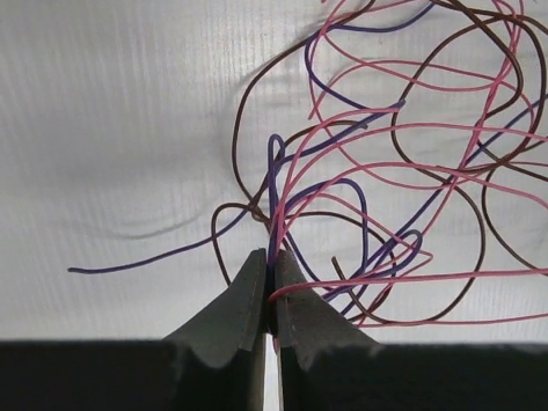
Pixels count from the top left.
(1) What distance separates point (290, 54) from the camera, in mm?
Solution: about 208 mm
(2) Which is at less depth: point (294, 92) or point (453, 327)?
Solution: point (294, 92)
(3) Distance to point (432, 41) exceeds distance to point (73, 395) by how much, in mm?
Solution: about 193 mm
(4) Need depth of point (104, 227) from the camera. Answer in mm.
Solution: about 212 mm
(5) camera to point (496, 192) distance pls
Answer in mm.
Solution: about 265 mm
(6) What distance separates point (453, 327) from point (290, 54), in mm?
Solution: about 202 mm
